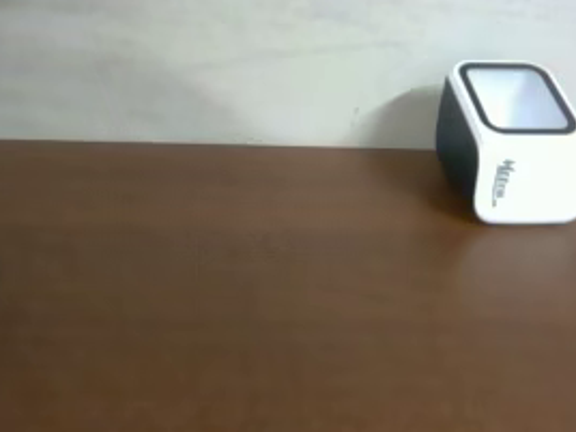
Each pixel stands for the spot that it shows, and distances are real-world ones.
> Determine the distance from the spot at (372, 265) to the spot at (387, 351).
It's about 9.0 centimeters.
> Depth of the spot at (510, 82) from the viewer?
I'd estimate 56.8 centimeters.
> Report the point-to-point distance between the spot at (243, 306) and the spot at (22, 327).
It's about 12.9 centimeters.
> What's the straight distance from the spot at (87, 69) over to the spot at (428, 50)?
My estimate is 29.2 centimeters.
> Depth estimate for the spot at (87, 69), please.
Estimated at 58.9 centimeters.
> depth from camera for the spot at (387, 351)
39.6 centimeters.
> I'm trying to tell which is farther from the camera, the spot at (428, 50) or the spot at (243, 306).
Probably the spot at (428, 50).
